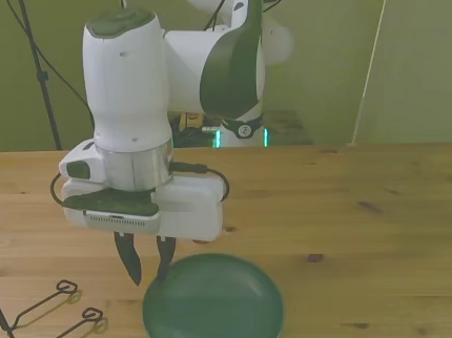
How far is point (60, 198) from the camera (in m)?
0.50
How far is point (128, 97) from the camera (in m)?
0.39
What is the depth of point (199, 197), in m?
0.45
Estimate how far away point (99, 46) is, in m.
0.37
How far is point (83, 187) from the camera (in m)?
0.48
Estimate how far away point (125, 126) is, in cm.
40.5
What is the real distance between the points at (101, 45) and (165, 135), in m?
0.11
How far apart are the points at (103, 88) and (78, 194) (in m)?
0.16
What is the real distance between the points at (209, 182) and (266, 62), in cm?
14.5
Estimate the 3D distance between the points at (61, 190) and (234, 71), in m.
0.24
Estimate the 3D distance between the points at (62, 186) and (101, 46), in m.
0.18
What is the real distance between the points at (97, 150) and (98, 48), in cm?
10.9
